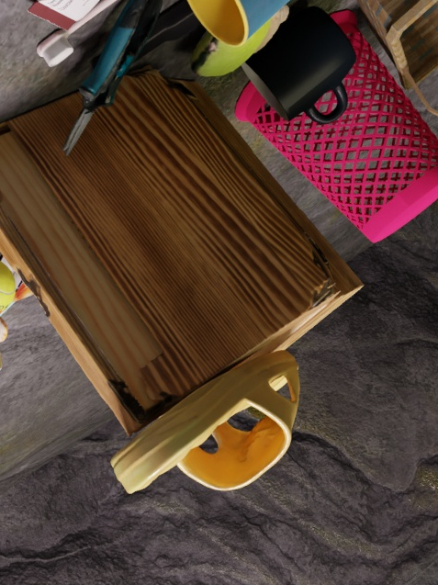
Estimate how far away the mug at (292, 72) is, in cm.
89.5
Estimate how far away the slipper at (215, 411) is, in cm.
66.5
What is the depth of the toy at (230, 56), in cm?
79.0
